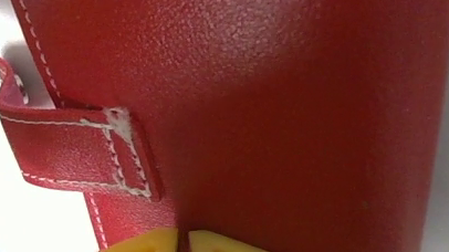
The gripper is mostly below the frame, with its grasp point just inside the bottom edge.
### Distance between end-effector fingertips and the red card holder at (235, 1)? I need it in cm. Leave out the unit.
6

